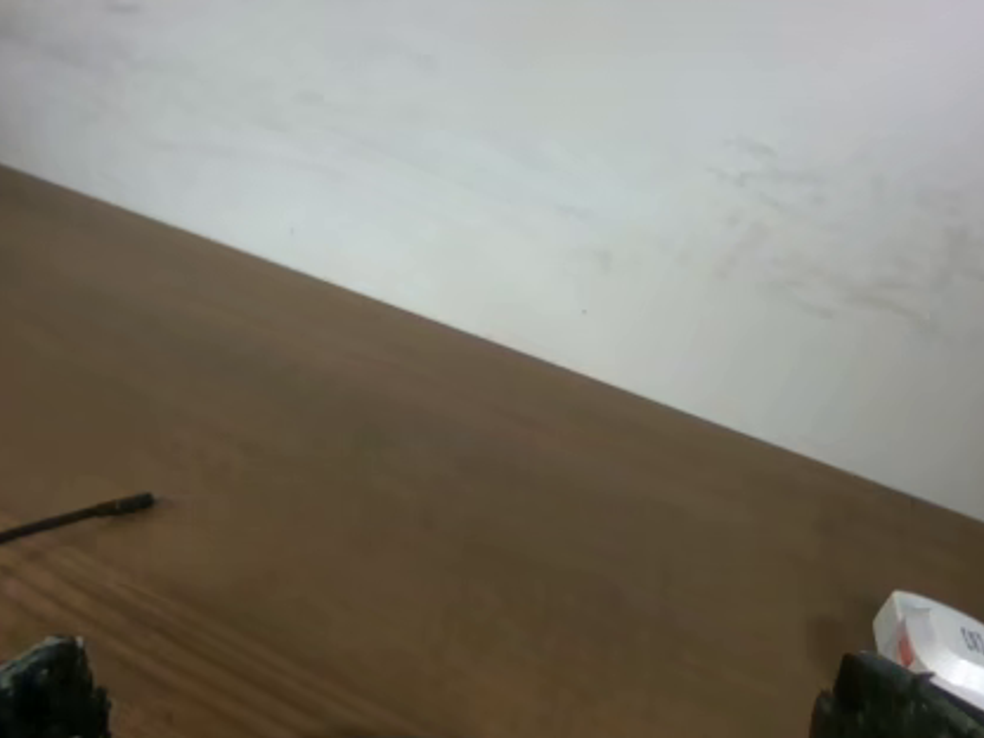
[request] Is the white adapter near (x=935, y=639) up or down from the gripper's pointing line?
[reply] down
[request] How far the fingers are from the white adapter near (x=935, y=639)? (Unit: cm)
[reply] 32.2 cm
